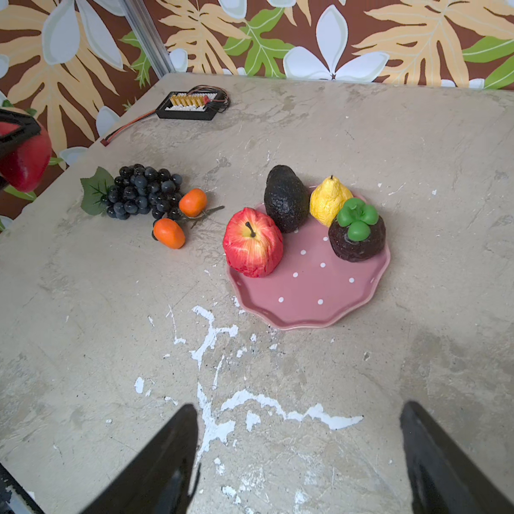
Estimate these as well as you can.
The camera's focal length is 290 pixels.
Q1. Would moving the red strawberry located at column 25, row 159 left or right bring it to the horizontal centre of the image?
A1. Right

Q2. State whether the pink polka-dot fruit bowl located at column 309, row 294 appears to the left or right of the gripper in the photo.
A2. Right

Q3. To widen the gap from the red strawberry located at column 25, row 159, which vertical direction should the gripper move in the picture?
A3. Down

